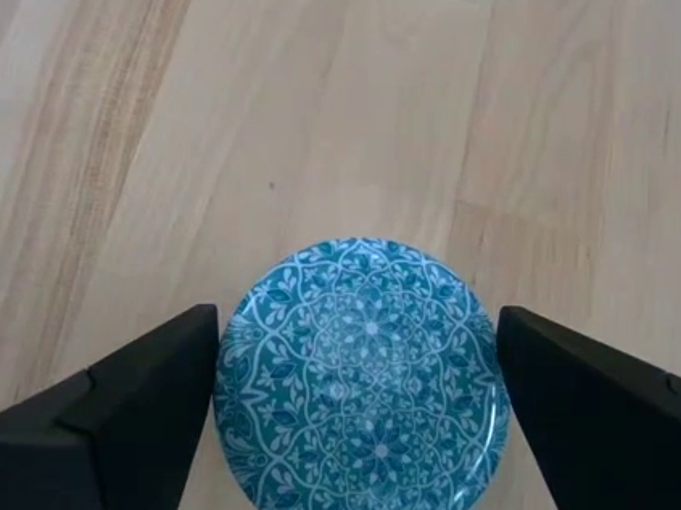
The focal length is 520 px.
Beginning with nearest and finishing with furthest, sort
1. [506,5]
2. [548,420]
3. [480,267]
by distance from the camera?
[548,420]
[480,267]
[506,5]

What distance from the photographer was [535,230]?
0.524ft

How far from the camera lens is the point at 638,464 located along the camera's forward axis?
70 mm

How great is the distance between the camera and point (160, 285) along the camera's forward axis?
0.450 ft

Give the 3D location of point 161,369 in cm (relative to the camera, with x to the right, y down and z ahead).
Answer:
(-2.6, 1.7, 7.6)

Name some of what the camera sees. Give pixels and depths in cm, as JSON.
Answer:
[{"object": "teal patterned holder", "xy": [363, 378], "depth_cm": 10.0}]

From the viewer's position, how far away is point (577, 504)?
0.273 feet

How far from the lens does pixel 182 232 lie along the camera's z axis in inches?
5.56

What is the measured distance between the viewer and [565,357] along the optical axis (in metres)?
0.08

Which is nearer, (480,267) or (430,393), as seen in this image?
(430,393)

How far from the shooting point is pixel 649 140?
6.84 inches

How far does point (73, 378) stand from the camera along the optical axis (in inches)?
2.80

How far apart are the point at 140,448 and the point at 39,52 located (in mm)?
128

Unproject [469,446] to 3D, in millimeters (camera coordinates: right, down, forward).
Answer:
(24, 36, 101)

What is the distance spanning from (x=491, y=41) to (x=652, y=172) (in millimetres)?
67

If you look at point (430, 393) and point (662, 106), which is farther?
point (662, 106)

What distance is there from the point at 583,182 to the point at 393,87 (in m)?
0.07

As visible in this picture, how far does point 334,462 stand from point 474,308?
4.2 centimetres
